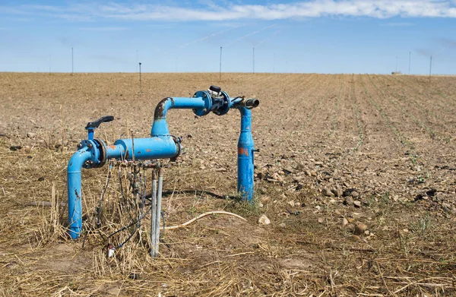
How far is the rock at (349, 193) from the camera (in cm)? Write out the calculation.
Edges: (342, 191), (357, 192)
Physical size: about 16.8 cm
Size in pixels = sqrt((357 - 342)^2 + (192 - 191)^2) = 15 px
Focal length: about 450 px
Depth = focal length * physical size / size in pixels = 450 * 16.8 / 15 = 504.0 cm
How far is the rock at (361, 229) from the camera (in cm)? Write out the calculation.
Edges: (354, 228), (367, 228)
Physical size: about 12.3 cm
Size in pixels = 367 - 354 = 13 px
Depth = focal length * physical size / size in pixels = 450 * 12.3 / 13 = 425.8 cm
